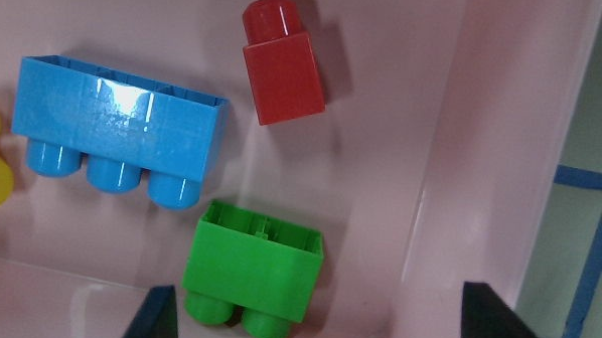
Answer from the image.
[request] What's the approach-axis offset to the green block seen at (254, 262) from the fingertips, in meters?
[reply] Estimated 0.066 m.
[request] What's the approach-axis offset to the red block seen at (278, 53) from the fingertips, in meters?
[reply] Estimated 0.057 m.
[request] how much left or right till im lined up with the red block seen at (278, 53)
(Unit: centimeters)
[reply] 1.4 cm left to line up with the red block seen at (278, 53).
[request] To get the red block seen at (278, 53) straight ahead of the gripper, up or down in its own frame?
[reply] To aim directly at the red block seen at (278, 53), the end effector must shift, in its own frame, up.
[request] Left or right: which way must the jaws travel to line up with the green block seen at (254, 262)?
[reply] My answer: left.
